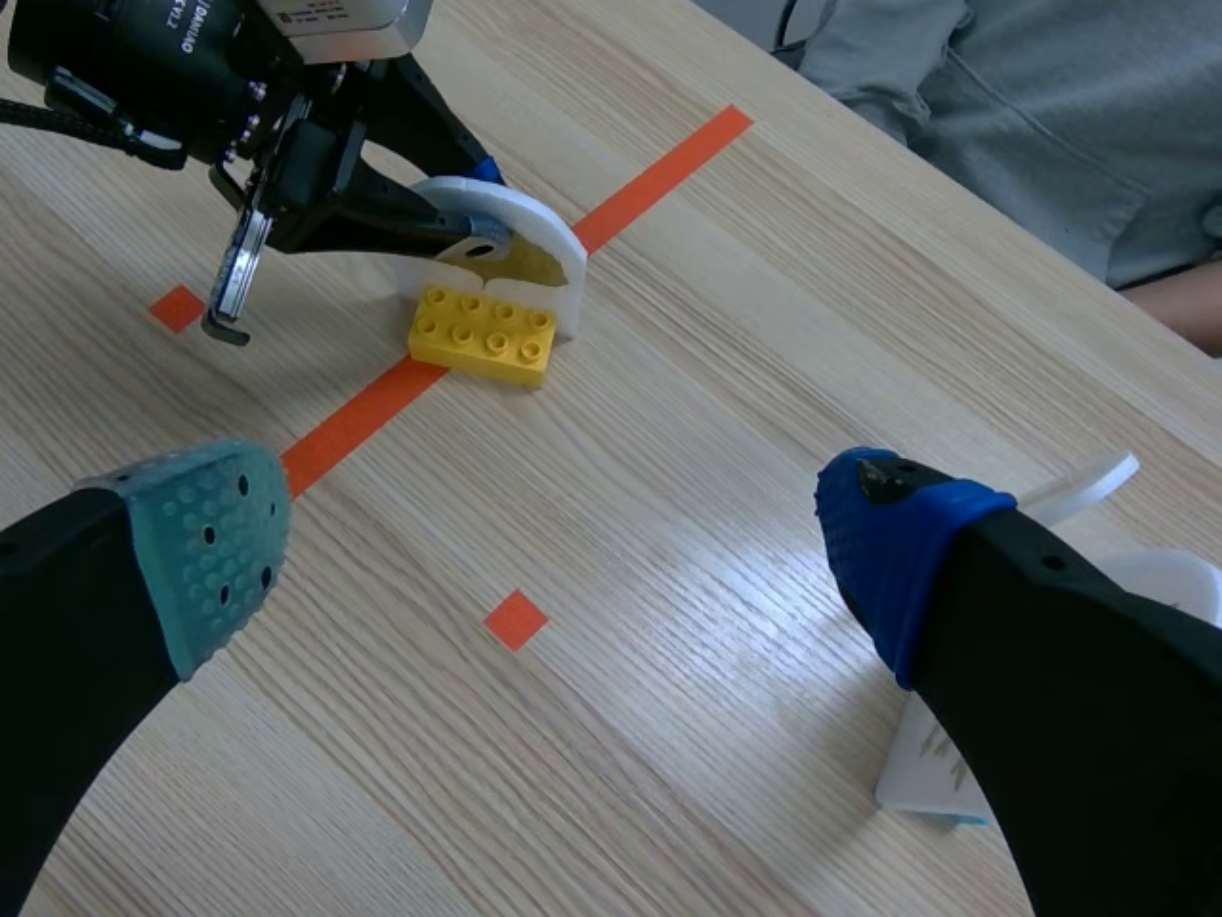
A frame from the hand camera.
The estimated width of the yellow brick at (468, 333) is 37 millimetres.
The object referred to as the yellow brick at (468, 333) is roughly 65 millimetres long.
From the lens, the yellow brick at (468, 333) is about 353 millimetres away.
